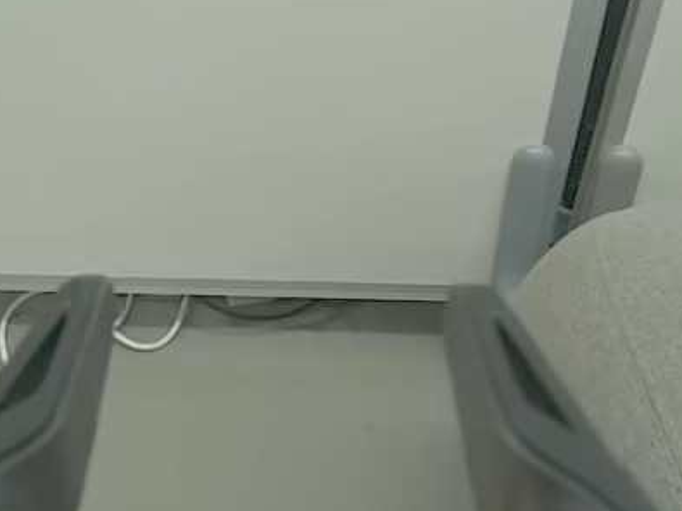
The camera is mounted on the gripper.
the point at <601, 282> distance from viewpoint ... 46 centimeters
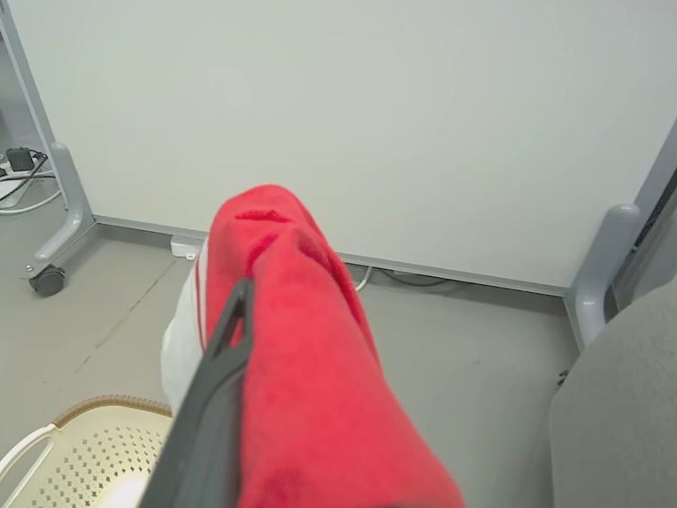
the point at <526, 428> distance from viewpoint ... 64 centimeters
